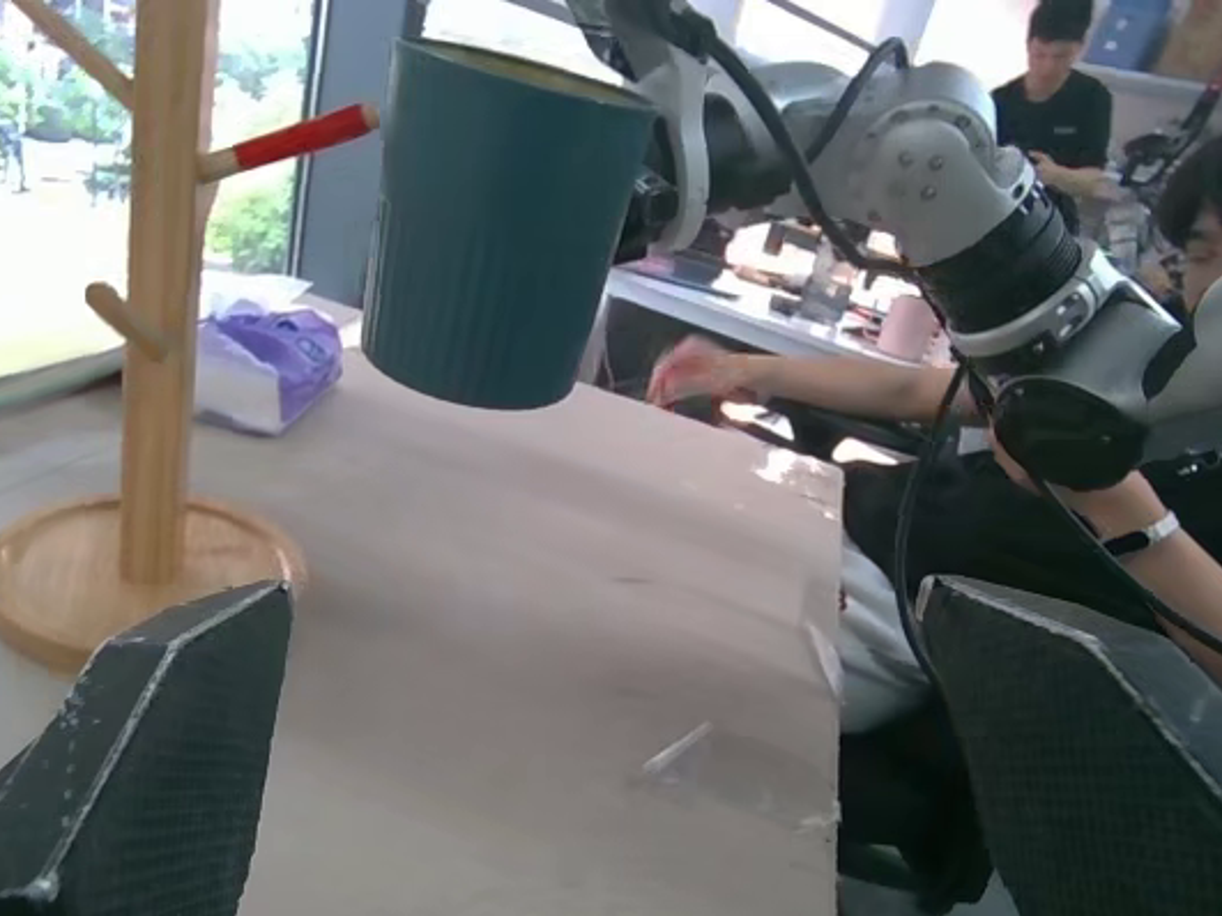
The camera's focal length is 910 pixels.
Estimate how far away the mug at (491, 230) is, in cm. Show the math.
Physical span ≈ 7.8 cm
Edge pixels: (381, 206), (610, 258)
Span in the image = √((610 − 381)² + (258 − 206)²) = 235 px
Distance = focal length × physical span / span in the image = 910 × 7.8 / 235 = 30.2 cm
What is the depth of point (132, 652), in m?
0.072
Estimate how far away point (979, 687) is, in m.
0.087
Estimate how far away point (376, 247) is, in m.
0.312
